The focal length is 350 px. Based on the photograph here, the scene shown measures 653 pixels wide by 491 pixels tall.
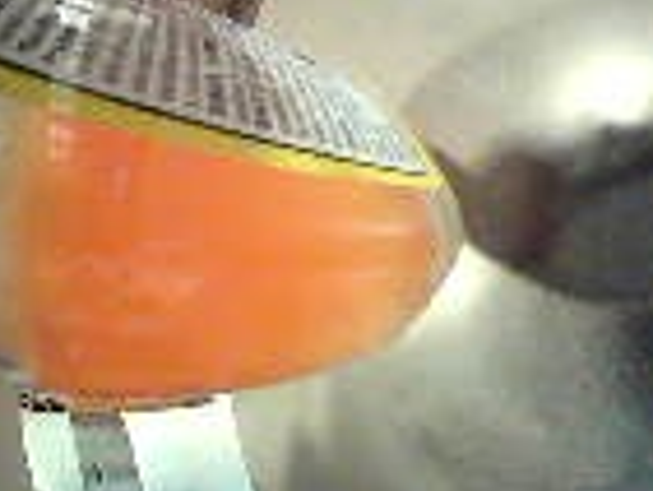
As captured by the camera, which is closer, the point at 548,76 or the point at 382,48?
the point at 548,76

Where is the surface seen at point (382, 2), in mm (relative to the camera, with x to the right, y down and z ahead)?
(22, -108, 130)

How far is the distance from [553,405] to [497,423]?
0.018 m

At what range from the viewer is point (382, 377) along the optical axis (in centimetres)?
12.3

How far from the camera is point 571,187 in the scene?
7.4 centimetres

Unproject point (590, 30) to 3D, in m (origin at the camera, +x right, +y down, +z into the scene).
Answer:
(0.071, -0.055, 0.064)

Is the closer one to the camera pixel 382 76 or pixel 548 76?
pixel 548 76

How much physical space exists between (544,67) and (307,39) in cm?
14.1

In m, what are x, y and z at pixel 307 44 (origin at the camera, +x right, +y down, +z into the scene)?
(-0.014, -0.111, 0.175)

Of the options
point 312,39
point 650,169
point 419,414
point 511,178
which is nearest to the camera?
point 650,169

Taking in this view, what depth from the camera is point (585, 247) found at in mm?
72

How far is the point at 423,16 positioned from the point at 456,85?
0.038 m

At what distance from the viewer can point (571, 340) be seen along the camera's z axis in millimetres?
74

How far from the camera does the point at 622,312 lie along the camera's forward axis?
6.4 centimetres

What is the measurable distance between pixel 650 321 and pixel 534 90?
0.069 metres

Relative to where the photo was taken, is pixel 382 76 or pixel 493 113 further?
pixel 382 76

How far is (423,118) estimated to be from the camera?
0.364 ft

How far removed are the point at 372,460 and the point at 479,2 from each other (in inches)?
6.75

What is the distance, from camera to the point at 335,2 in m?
0.158

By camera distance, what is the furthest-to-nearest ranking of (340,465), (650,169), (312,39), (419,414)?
1. (312,39)
2. (340,465)
3. (419,414)
4. (650,169)

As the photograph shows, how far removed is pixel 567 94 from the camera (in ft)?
0.238

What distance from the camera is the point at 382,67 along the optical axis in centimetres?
12.8

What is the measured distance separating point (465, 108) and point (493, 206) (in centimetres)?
3.3
